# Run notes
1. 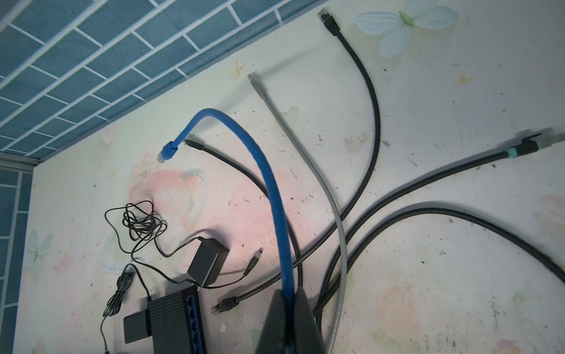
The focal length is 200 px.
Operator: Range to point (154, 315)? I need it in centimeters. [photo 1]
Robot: 28.5
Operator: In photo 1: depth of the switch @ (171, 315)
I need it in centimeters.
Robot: 27.5
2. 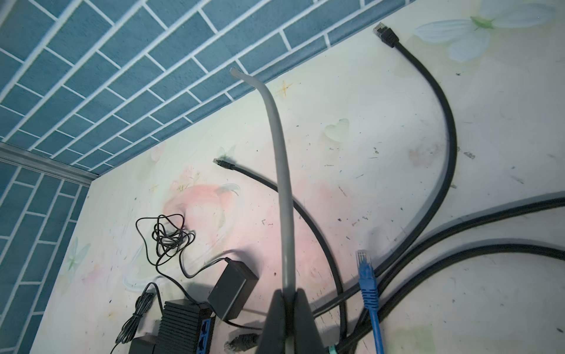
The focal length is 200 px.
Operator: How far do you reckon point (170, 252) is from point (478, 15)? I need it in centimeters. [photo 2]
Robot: 51.7
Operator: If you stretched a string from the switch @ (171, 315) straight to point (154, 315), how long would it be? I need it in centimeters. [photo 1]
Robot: 3.2
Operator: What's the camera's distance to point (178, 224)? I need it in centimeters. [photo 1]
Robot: 33.4
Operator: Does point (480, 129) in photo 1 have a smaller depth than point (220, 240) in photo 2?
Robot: Yes.
